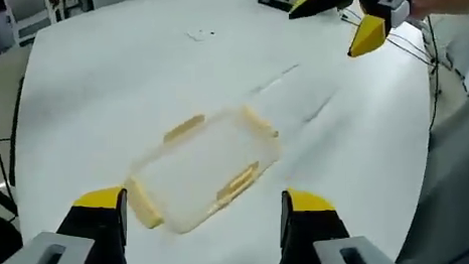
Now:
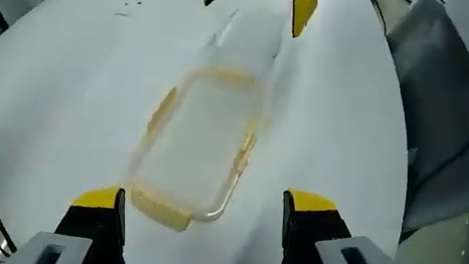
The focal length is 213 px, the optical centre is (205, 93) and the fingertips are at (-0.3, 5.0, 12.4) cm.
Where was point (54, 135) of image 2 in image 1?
[90, 116]
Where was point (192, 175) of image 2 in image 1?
[181, 191]
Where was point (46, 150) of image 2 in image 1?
[78, 125]
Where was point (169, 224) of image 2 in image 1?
[142, 218]
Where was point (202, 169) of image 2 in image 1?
[191, 189]
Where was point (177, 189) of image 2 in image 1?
[163, 195]
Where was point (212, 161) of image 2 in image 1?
[202, 187]
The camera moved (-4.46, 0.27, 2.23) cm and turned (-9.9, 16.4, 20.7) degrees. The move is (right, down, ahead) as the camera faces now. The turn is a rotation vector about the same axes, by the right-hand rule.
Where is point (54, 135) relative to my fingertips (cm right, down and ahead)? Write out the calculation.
Match in image 1: (90, 116)
Lens distortion: too large to triangulate
Depth: about 23.7 cm
Right of the camera: about -20.9 cm
Down from the camera: about 5.8 cm
Offset = (right, down, depth) - fingertips = (-20.9, 5.8, 23.7) - (-0.3, 5.0, 12.4) = (-20.6, 0.8, 11.3) cm
If I closed now, would that point be between the fingertips? no
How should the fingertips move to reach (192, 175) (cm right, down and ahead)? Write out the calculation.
Match in image 1: (181, 191)
Lens distortion: small
With the camera's turn undone = (181, 191) rotated by (9.9, -16.4, -20.7) degrees = (151, 166)
Parallax in x = 151 - 192 = -41 px
Pixels from centre = 151 - 205 = -54 px
Depth = (focal length * move right - pixels from centre * move ahead) / parallax = (213 * (-4.46) - (-54) * 2.23) / (-41) = (-949.98 - (-120.42)) / (-41) = -829.56 / (-41) = 20.2 cm
Right of the camera: about -1.3 cm
Down from the camera: about 8.2 cm
Offset = (right, down, depth) - fingertips = (-1.3, 8.2, 20.2) - (-0.3, 5.0, 12.4) = (-1.0, 3.2, 7.8) cm
If I closed now, would that point be between the fingertips? no
